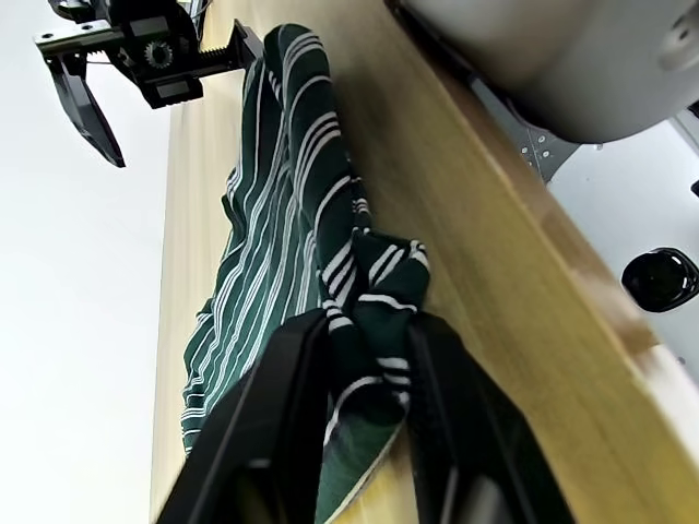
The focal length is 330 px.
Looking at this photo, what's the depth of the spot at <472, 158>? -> 8.8 centimeters
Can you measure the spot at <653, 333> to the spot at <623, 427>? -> 2.1 centimeters
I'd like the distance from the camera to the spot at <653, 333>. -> 6.5 centimeters
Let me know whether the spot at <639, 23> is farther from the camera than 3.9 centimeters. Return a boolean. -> True
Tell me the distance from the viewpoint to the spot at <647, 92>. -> 10.3 centimeters
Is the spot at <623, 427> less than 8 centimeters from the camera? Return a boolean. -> True
